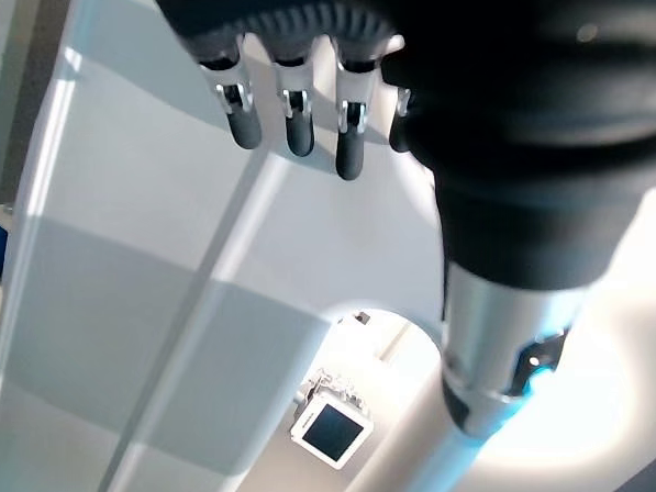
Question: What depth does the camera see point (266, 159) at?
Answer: About 0.174 m.

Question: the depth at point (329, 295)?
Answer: About 0.182 m.

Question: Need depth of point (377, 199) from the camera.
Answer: About 0.164 m.

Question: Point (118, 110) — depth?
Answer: About 0.188 m.

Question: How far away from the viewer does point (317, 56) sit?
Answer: About 0.156 m.

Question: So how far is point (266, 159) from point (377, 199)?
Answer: About 0.059 m.

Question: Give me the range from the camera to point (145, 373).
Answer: About 0.226 m.

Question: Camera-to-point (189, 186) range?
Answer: About 0.187 m.

